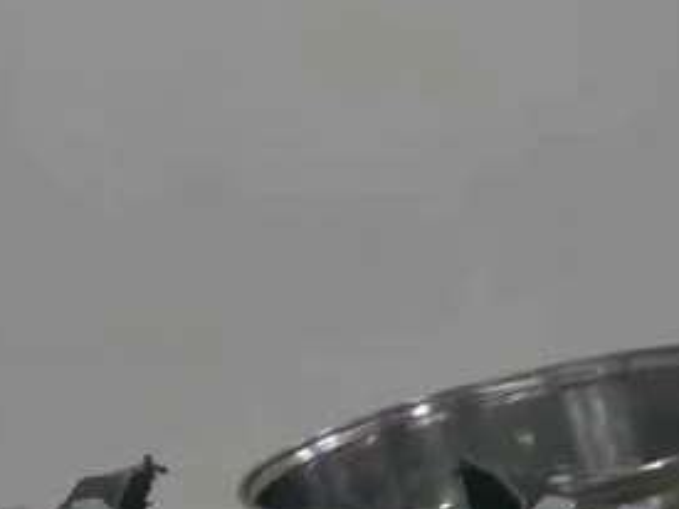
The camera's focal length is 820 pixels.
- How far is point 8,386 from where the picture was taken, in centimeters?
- 63.2 centimeters
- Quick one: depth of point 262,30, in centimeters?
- 72.6 centimeters
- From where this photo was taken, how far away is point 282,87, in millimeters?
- 730 millimeters
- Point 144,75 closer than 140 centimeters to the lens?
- Yep
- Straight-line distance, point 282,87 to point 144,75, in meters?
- 0.123 meters
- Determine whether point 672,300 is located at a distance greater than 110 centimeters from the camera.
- Nope
